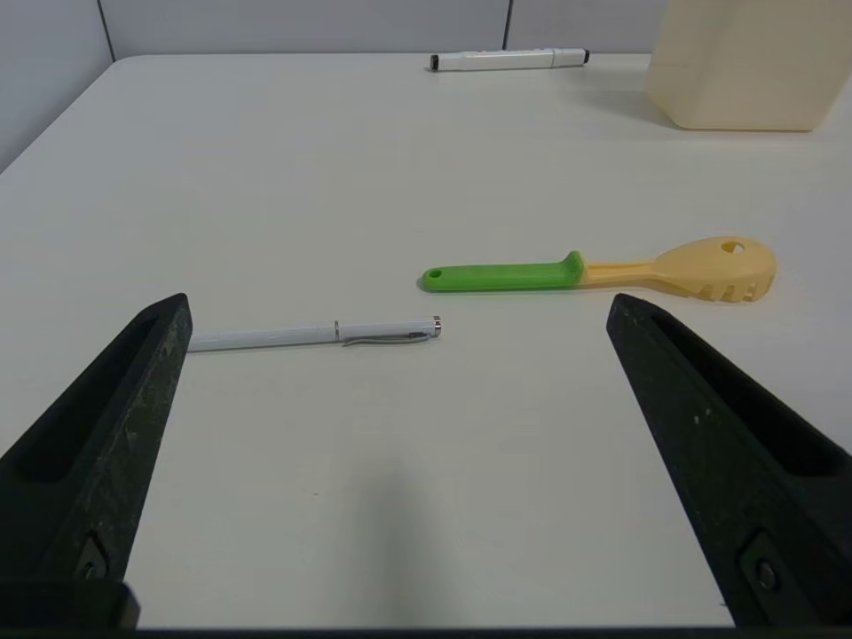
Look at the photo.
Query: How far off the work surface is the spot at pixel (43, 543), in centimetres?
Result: Approx. 11.4 cm.
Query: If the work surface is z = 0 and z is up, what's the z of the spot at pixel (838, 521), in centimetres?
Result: Approx. 11.3 cm.
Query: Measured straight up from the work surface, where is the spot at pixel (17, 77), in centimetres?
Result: Approx. 3.8 cm.
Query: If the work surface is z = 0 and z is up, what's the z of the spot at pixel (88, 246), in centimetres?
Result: Approx. 0.0 cm.
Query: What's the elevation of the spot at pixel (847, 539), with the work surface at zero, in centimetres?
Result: Approx. 11.3 cm.
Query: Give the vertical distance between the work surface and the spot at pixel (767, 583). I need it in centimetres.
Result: Approx. 9.9 cm.
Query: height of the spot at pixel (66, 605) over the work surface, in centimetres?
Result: Approx. 11.7 cm.
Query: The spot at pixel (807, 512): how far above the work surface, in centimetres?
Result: Approx. 11.3 cm.
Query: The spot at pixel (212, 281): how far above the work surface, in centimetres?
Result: Approx. 0.0 cm.
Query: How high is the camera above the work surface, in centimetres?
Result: Approx. 17.6 cm.
